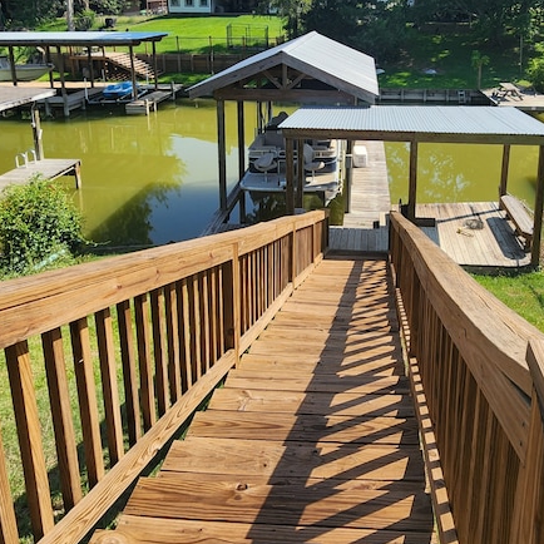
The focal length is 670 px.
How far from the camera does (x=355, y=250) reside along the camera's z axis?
11.8 meters

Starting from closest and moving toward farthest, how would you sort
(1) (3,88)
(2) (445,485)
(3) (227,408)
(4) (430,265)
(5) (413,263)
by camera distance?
(2) (445,485) < (4) (430,265) < (3) (227,408) < (5) (413,263) < (1) (3,88)

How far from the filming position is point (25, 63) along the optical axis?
3491 cm

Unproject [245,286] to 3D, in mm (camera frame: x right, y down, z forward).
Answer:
(-174, 92, 4317)

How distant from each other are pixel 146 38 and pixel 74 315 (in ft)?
93.7

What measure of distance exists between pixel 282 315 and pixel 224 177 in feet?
29.7

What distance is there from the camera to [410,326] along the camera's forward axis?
427 centimetres

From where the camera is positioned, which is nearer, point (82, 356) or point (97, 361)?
point (82, 356)

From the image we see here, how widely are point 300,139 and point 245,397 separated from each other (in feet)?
29.5

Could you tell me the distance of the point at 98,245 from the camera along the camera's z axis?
1181cm

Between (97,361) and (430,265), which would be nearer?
(430,265)

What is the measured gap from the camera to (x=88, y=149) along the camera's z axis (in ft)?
71.2

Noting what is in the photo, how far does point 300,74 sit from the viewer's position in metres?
14.7

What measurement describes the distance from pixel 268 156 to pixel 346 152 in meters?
3.93

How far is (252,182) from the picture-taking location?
46.8 ft

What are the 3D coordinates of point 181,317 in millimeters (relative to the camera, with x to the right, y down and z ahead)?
(-399, 200, 2943)

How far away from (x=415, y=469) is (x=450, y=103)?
96.2 feet

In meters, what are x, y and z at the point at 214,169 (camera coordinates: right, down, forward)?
(-1.65, -2.96, 19.25)

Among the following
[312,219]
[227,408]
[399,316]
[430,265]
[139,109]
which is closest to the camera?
[430,265]

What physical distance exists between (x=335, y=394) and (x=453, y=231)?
377 inches

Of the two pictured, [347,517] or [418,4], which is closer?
[347,517]

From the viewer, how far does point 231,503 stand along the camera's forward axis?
2.45m

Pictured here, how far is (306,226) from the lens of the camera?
7.70 meters
